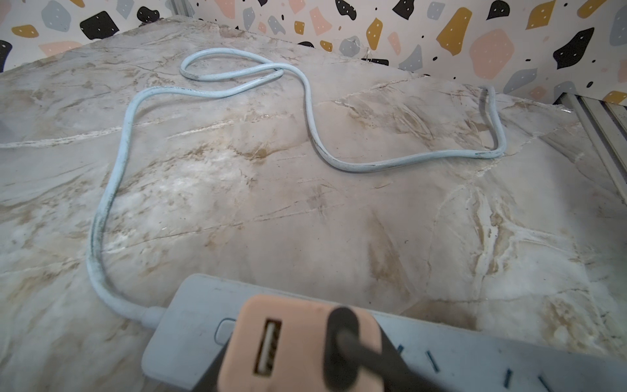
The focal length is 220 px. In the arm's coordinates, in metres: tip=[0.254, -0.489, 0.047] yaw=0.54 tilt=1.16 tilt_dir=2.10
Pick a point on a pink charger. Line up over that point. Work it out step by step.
Pink charger: pixel (291, 325)
Going straight down, the gripper lands at: (309, 328)
Error right in the image ≈ -0.007 m
Error up in the image ≈ -0.006 m
Image right, in the arm's axes = (cos(yaw), sin(yaw)) = (cos(0.54), sin(0.54)) = (0.858, 0.514)
Image up, in the arm's axes = (-sin(yaw), cos(yaw)) = (-0.514, 0.858)
Move = error right × image right + error up × image up = -0.007 × (0.858, 0.514) + (-0.006) × (-0.514, 0.858) = (-0.003, -0.009) m
Target = tip + move = (0.254, -0.489) + (-0.003, -0.009) = (0.251, -0.498) m
Length of the move = √((-0.003)² + (-0.009)²) = 0.009 m
Lined up already (within 0.02 m)? 0.009 < 0.02, so yes
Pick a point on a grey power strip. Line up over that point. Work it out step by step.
Grey power strip: pixel (196, 305)
Going straight down, the gripper lands at: (309, 328)
Error right in the image ≈ -0.055 m
Error up in the image ≈ 0.011 m
Image right, in the arm's axes = (cos(yaw), sin(yaw)) = (cos(0.54), sin(0.54)) = (0.858, 0.514)
Image up, in the arm's axes = (-sin(yaw), cos(yaw)) = (-0.514, 0.858)
Move = error right × image right + error up × image up = -0.055 × (0.858, 0.514) + 0.011 × (-0.514, 0.858) = (-0.053, -0.019) m
Target = tip + move = (0.254, -0.489) + (-0.053, -0.019) = (0.201, -0.508) m
Length of the move = √((-0.053)² + (-0.019)²) = 0.056 m
Lined up already (within 0.02 m)? 0.056 ≥ 0.02, so no
